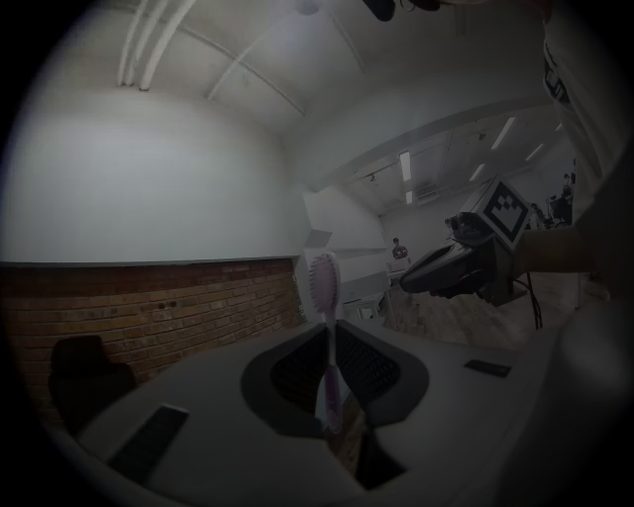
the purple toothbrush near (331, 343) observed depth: 0.10 m
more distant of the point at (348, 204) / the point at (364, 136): the point at (348, 204)
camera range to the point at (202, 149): 0.84 m
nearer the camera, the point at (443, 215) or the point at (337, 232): the point at (337, 232)
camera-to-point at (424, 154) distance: 2.49 m
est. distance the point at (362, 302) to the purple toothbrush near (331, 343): 1.55 m
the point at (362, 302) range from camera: 1.51 m
